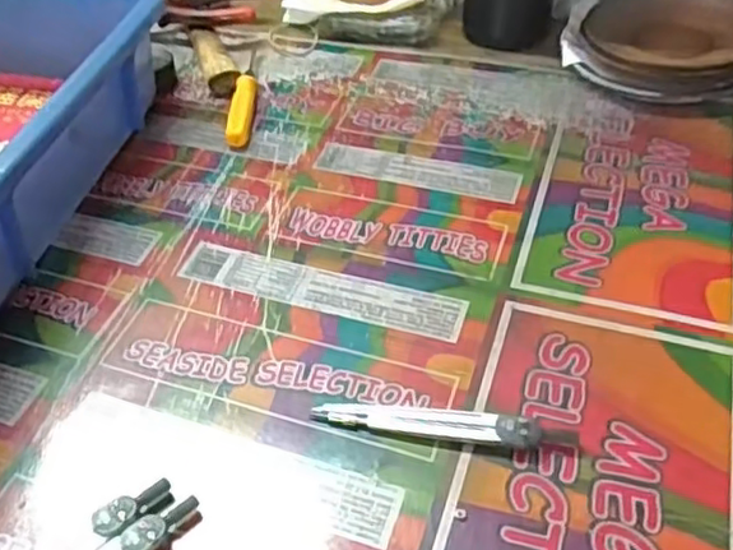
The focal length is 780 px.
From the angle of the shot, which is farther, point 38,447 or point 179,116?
point 179,116

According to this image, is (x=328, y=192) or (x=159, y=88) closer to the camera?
(x=328, y=192)

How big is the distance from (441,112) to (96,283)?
0.843 ft

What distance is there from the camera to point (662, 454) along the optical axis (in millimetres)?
335

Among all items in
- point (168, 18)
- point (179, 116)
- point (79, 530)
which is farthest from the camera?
point (168, 18)

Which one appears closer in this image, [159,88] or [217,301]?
[217,301]

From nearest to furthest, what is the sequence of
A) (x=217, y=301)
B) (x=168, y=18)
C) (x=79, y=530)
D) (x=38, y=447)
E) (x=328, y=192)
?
(x=79, y=530), (x=38, y=447), (x=217, y=301), (x=328, y=192), (x=168, y=18)

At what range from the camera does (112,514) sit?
0.302 m

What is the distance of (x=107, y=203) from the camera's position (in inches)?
18.26

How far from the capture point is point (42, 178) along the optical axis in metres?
0.393

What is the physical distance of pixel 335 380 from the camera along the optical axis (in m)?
0.366

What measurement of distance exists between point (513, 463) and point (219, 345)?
15.0cm

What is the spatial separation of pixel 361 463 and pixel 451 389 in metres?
0.058

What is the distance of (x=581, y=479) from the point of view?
1.075ft

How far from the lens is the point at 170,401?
357 mm

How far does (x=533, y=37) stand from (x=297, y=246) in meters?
0.280

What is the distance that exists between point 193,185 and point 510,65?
25.1cm

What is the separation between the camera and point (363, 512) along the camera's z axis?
31.4 cm

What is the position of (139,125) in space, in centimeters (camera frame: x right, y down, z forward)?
(-15.2, -10.0, 51.2)

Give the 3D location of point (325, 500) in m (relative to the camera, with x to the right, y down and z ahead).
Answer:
(-0.017, 0.093, 0.318)

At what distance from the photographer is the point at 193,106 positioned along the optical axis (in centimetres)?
54.3

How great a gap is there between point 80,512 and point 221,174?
24.0cm

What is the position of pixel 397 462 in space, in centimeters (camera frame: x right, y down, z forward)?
(1.3, 8.0, 33.1)
